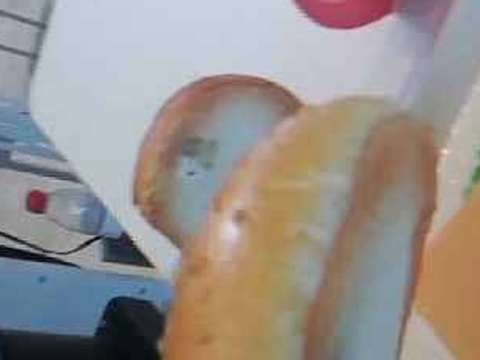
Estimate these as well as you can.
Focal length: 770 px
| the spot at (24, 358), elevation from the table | 9cm |
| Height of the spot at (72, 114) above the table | 0cm |
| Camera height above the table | 27cm |
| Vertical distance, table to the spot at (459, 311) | 6cm |
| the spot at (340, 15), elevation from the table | 4cm |
